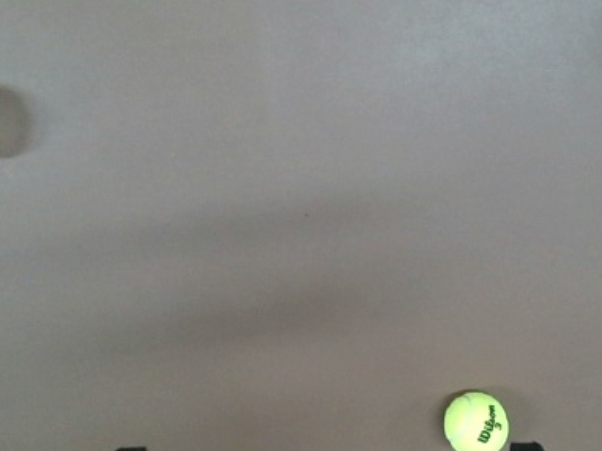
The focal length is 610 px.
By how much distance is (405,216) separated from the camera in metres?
0.64

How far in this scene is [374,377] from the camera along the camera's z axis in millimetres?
679

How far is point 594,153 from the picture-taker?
1.954 ft

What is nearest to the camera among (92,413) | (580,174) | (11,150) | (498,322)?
(580,174)

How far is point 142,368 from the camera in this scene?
0.72 meters

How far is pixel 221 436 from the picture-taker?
721mm

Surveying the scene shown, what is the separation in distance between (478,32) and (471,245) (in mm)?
217

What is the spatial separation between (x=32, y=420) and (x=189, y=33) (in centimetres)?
48.4

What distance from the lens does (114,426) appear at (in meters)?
0.74

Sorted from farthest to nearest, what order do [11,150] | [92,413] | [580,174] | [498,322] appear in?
[92,413] > [11,150] > [498,322] > [580,174]

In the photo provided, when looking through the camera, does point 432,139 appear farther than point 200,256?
No

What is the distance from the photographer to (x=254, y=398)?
0.70 m

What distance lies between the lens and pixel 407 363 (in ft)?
2.20

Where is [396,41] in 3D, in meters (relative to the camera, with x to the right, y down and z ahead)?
(0.096, -0.184, 0.604)

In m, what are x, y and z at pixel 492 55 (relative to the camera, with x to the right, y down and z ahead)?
(0.191, -0.170, 0.592)

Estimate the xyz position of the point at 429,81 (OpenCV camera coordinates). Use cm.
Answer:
(13.0, -14.6, 60.7)

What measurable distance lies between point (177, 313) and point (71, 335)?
12.7 centimetres

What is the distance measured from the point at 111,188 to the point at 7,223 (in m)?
0.13

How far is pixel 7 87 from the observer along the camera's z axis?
673mm

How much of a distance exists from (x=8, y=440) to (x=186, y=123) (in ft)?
1.45

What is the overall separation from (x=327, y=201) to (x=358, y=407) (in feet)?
0.79

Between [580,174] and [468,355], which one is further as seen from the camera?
[468,355]

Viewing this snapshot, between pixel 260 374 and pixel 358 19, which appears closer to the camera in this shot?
pixel 358 19
